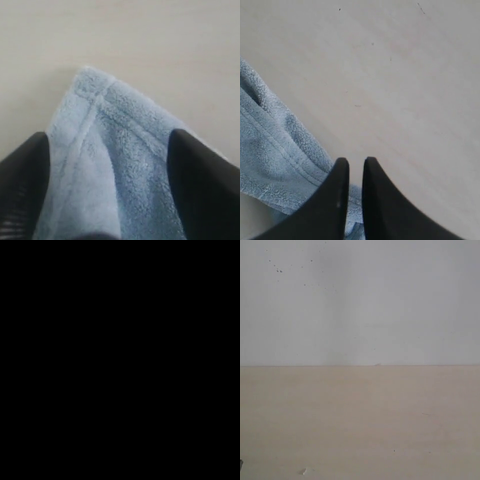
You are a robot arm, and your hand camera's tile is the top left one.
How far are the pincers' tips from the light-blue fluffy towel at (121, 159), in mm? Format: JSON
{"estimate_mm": 36}

